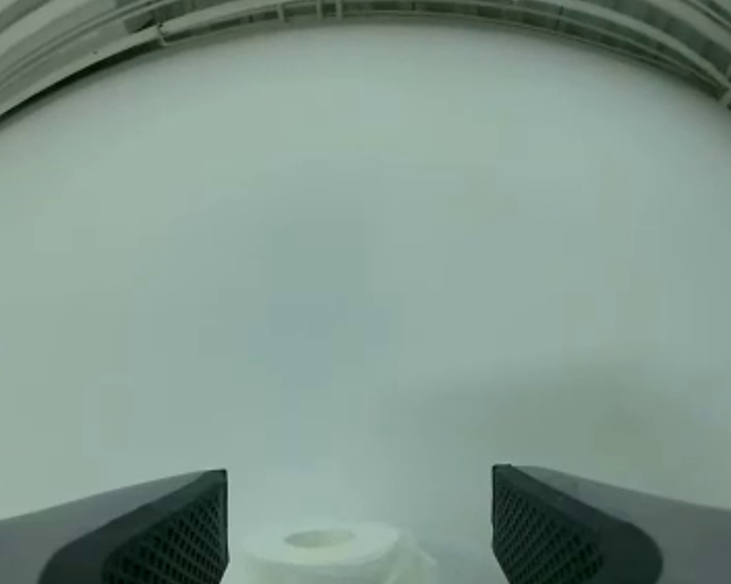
which of the spot at [483, 228] and the spot at [382, 361] does the camera see from farther away
A) the spot at [382, 361]
B) the spot at [483, 228]
Answer:
B) the spot at [483, 228]
Distance from the spot at [183, 181] to the spot at [181, 67]?
A) 28.0 inches
B) 46.8 inches
Answer:
A) 28.0 inches
Between the spot at [183, 181] and the spot at [642, 444], which is at greater depth?
A) the spot at [642, 444]
B) the spot at [183, 181]
Answer:
B) the spot at [183, 181]
The spot at [181, 67] or the spot at [340, 386], which one's closer?
A) the spot at [181, 67]
B) the spot at [340, 386]
Answer:
B) the spot at [340, 386]
Tell me the distance from the camera to the spot at [408, 359].
A) 6.1 inches
B) 10.1 inches
C) 16.8 inches
D) 28.0 inches
Answer:
B) 10.1 inches
